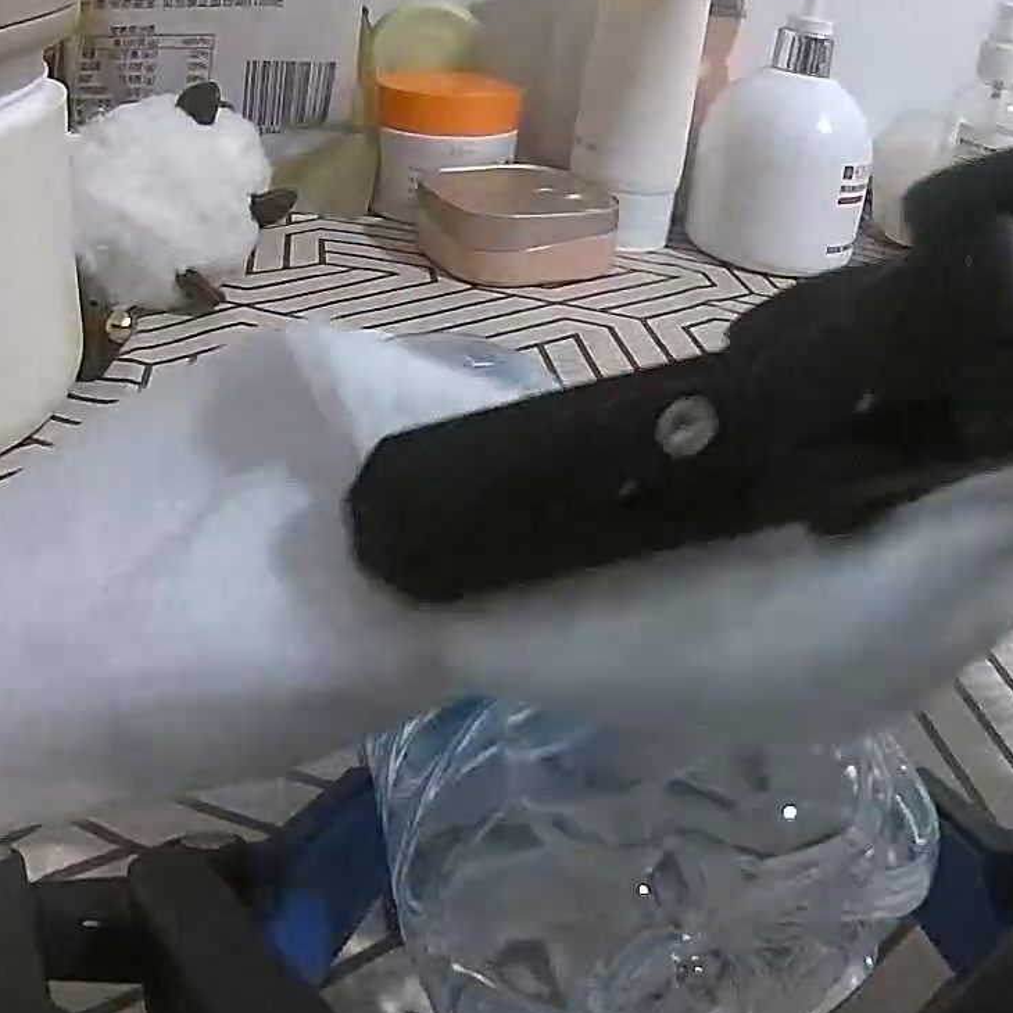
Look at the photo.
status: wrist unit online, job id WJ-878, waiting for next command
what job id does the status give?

WJ-878

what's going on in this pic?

a black robot arm is in front of some white tissue-like material over a clear plastic object, with toiletries and a fluffy toy on a patterned surface behind.

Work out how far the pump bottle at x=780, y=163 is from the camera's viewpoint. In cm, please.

40 cm

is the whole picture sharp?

no, the white material and the black arm in front look blurry.

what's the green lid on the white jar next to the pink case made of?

that jar's lid is orange, not green

